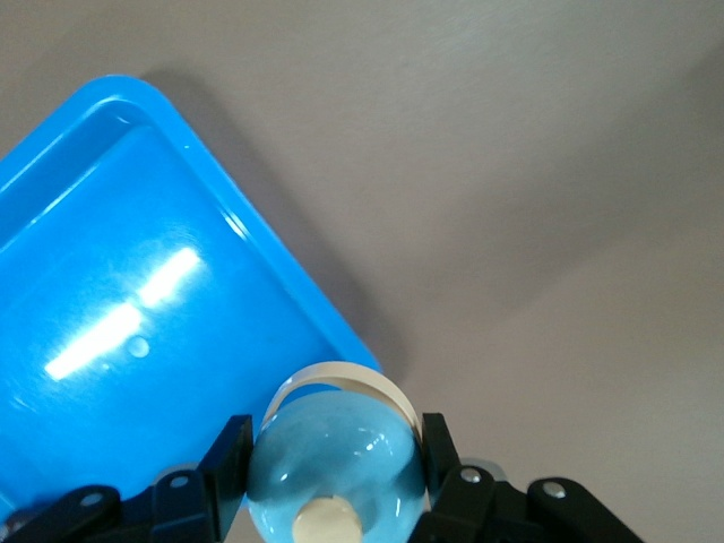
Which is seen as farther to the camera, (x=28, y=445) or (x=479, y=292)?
(x=28, y=445)

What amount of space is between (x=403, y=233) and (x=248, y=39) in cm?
15.3

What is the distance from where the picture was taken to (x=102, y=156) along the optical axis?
276mm

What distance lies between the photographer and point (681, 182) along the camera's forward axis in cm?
27.8

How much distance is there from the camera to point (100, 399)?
1.021 ft

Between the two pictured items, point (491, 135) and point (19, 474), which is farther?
point (19, 474)

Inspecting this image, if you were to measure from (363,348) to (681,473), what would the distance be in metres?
0.264

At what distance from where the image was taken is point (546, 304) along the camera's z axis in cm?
29.8

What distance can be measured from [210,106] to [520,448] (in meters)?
0.320

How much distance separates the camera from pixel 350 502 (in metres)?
0.123

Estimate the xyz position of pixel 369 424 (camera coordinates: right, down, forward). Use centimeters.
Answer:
(0.1, 4.6, 13.4)

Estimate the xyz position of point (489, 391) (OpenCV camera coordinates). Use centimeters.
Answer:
(8.9, 8.5, 31.3)

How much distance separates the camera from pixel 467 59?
264 mm

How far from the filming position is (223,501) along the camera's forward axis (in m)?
0.122

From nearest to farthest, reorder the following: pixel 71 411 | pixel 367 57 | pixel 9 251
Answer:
pixel 367 57 < pixel 9 251 < pixel 71 411

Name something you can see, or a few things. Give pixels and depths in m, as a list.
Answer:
- blue bell (339, 436): 0.130 m
- tray (283, 272): 0.263 m

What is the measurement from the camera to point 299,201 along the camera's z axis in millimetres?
285

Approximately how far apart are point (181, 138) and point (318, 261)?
0.111m
